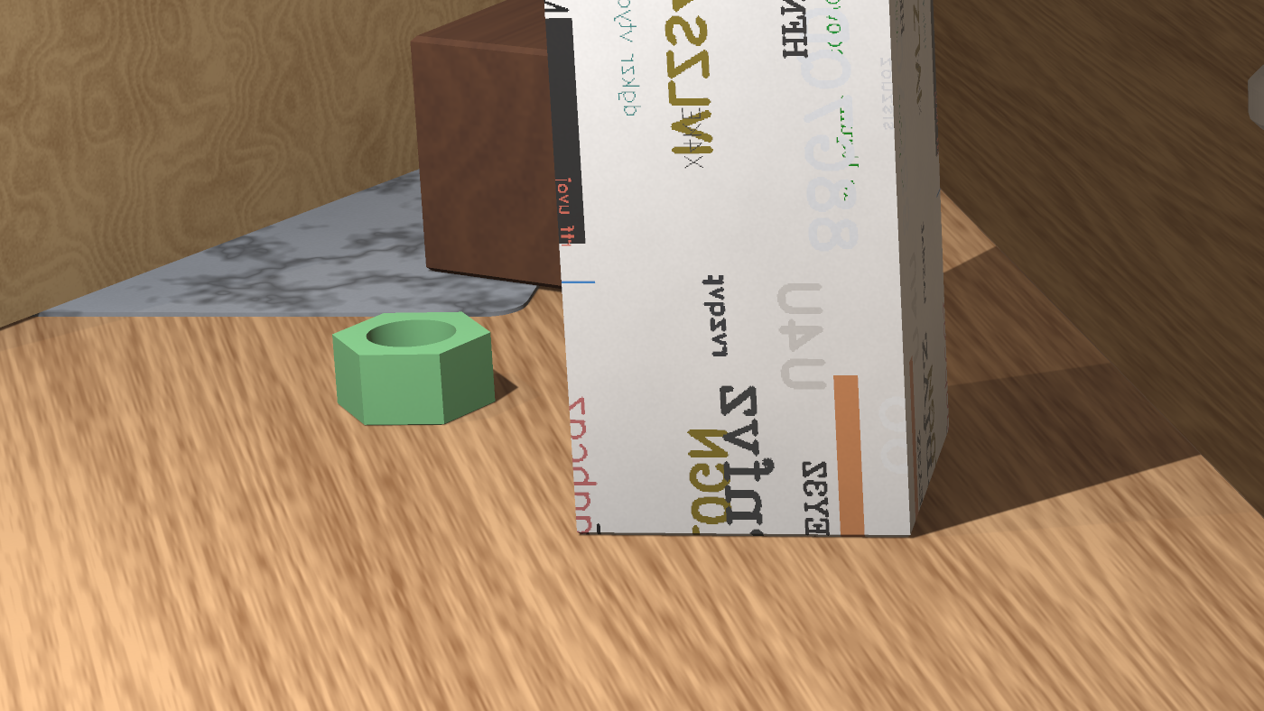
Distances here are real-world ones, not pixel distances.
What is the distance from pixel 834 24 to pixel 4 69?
277 millimetres

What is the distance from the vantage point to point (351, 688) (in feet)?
3.17

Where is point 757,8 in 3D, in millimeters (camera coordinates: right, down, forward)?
(26, -71, 1003)

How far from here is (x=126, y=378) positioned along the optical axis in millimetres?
1169

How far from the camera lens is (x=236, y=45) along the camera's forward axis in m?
1.26

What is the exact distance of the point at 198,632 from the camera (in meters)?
1.00

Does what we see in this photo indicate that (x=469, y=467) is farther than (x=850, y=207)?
Yes

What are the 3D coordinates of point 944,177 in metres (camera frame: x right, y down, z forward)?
(0.265, -0.151, 4.180)

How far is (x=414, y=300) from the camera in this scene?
1.21m

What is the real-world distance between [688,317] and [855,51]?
68 millimetres

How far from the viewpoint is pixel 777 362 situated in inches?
40.37

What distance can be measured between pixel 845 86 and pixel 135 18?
285 millimetres

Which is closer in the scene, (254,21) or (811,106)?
(811,106)

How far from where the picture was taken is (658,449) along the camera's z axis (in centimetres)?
103.6

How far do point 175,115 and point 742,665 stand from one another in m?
0.34

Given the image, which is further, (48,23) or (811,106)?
(48,23)

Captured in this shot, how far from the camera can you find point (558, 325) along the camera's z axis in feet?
3.90
